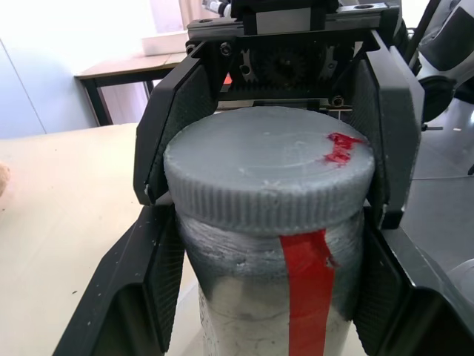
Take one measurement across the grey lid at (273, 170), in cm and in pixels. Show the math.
Actual size ~ 4.4 cm
Edge pixels: (165, 170), (372, 170)
Apparent size = 372 - 165 = 207 px
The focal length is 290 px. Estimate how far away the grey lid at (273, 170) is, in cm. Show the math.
Depth = focal length * actual size / apparent size = 290 * 4.4 / 207 = 6.2 cm
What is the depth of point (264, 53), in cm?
11.5
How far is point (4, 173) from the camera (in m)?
0.382
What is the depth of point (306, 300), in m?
0.064
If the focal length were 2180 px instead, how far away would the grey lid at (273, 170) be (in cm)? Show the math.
Depth = focal length * actual size / apparent size = 2180 * 4.4 / 207 = 46.3 cm
